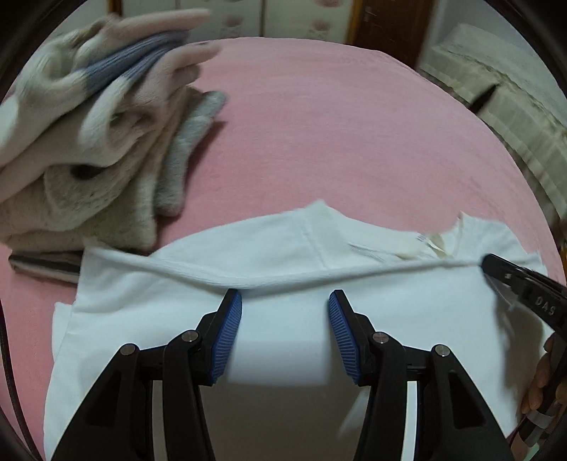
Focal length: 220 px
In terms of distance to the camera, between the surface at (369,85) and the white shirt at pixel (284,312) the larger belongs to the surface at (369,85).
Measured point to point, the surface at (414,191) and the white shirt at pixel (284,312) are 17.9 cm apart.
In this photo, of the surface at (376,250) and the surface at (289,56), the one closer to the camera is the surface at (376,250).
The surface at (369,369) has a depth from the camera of 6.2 cm.
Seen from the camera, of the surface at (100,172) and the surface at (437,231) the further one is the surface at (437,231).
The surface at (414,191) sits 19.1 cm from the camera.
